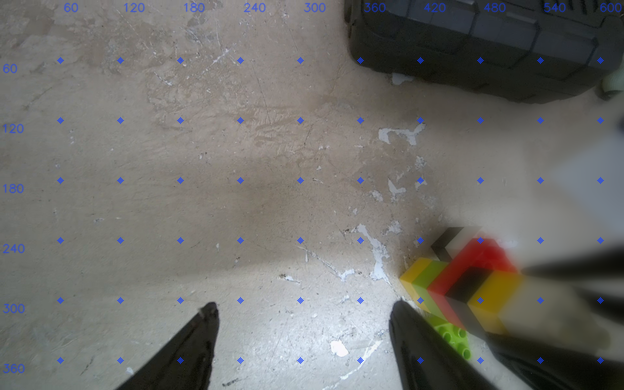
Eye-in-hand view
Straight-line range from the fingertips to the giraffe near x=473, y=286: 122 mm.
